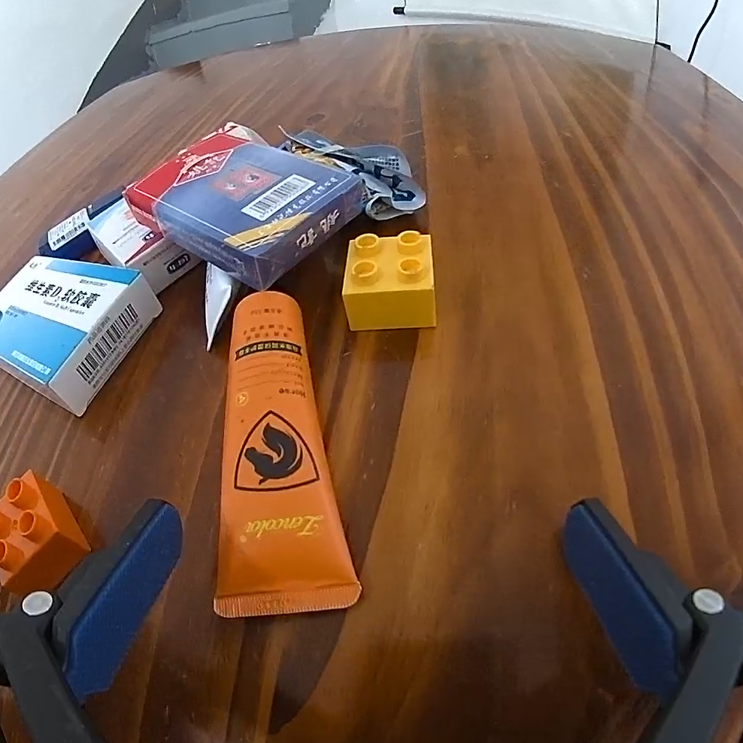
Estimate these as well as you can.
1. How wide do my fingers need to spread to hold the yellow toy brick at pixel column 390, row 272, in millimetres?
30 millimetres
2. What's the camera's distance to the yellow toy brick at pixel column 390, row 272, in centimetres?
It's about 16 centimetres away.
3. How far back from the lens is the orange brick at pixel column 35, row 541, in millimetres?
Roughly 107 millimetres.
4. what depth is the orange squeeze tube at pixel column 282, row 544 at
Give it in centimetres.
About 11 centimetres.
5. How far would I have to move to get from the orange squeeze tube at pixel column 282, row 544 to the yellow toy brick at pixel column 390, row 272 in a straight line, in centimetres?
The distance is about 9 centimetres.
